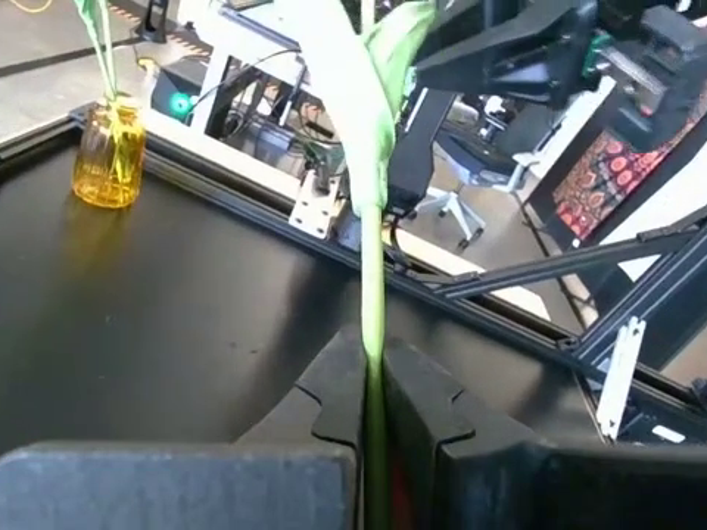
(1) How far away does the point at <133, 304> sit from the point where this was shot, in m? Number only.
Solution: 0.40
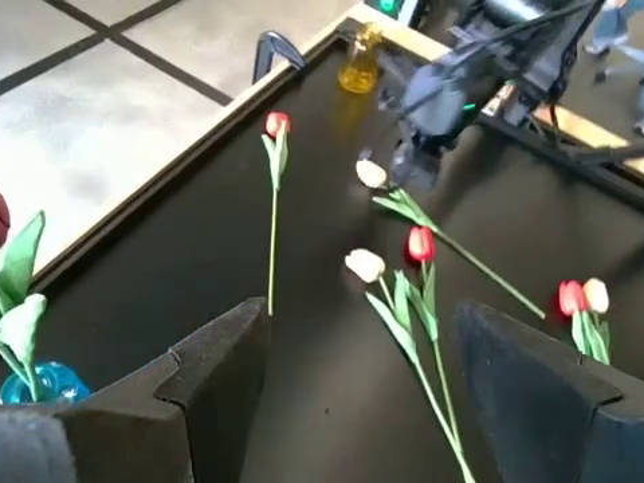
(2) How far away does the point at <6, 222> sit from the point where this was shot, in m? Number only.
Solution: 0.19
